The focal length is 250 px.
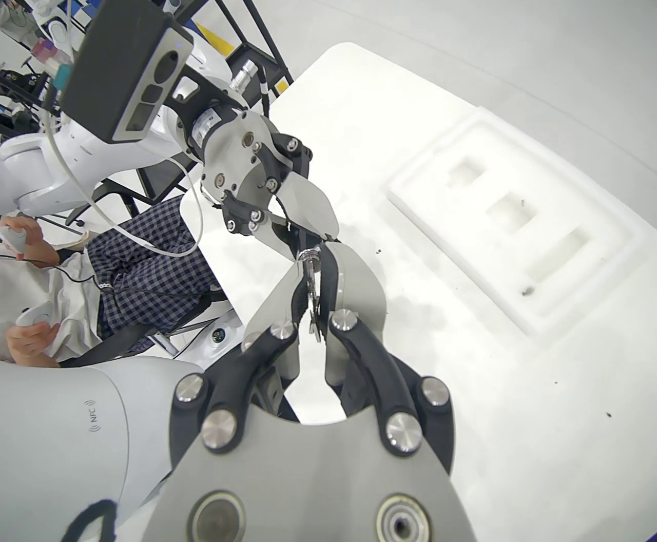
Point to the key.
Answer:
[312,288]

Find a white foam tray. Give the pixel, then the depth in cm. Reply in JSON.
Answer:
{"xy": [512, 216], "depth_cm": 34.8}

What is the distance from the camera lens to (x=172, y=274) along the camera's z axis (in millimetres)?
650

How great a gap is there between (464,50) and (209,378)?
5.452 feet

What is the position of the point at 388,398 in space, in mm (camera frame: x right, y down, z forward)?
(18, 37, 65)

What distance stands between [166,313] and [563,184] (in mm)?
898

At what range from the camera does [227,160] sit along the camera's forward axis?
0.620 ft

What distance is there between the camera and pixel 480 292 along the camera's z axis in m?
0.364

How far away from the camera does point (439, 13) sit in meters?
1.207

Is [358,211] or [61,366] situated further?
[61,366]

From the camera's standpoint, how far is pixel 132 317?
25.57 inches

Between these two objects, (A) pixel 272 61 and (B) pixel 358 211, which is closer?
(B) pixel 358 211

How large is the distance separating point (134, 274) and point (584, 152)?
5.334ft

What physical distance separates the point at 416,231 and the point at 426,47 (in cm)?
134.9

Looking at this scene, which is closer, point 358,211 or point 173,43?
point 173,43

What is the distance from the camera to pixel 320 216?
0.169 metres

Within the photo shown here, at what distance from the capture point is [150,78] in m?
0.116

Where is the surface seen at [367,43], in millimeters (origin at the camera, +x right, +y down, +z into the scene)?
(255, -1222, 1315)

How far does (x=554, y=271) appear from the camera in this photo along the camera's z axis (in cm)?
31.3
